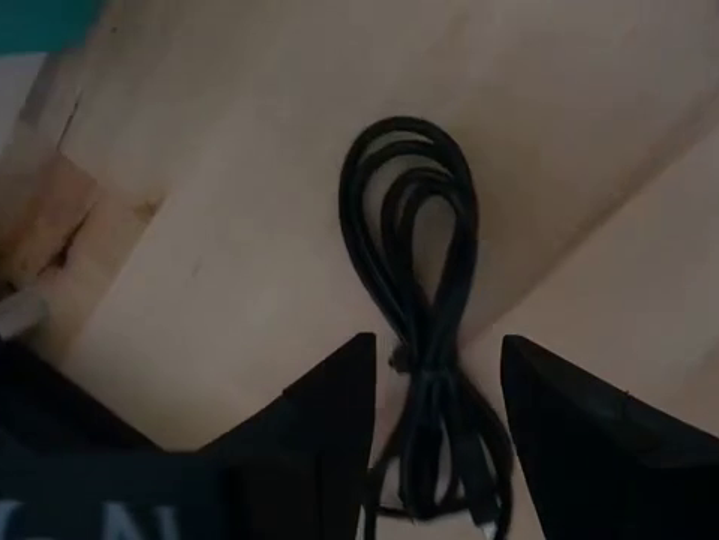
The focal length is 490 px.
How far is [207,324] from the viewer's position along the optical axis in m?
0.16

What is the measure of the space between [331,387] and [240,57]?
94 millimetres

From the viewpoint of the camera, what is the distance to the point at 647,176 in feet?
0.38

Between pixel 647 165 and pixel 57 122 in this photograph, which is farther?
pixel 57 122

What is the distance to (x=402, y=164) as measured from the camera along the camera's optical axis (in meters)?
0.13

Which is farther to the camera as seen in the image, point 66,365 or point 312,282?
point 66,365

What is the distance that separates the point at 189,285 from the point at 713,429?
0.546 ft

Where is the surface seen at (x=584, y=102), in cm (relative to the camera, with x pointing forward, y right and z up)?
(11.4, 5.5, 4.1)

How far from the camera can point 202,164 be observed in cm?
14.1

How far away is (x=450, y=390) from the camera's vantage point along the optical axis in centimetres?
13.8

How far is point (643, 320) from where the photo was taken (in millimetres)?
129

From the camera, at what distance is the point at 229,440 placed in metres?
0.06

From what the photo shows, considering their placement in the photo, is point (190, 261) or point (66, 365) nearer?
point (190, 261)

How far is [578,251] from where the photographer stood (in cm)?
12.6

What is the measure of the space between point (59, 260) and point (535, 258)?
0.488 ft

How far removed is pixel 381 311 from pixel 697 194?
3.49 inches

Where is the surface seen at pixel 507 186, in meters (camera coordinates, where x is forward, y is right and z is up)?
(0.125, 0.039, 0.022)

